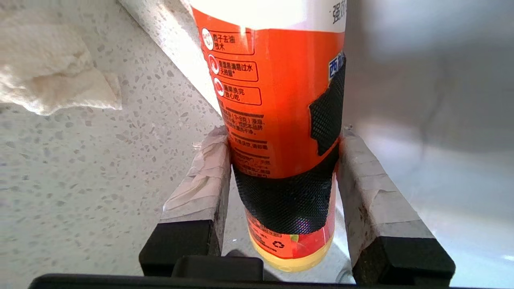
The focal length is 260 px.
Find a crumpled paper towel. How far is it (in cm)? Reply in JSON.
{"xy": [48, 76], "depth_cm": 14.4}
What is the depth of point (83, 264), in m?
0.174
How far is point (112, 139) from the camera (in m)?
0.183
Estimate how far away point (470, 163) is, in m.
0.199
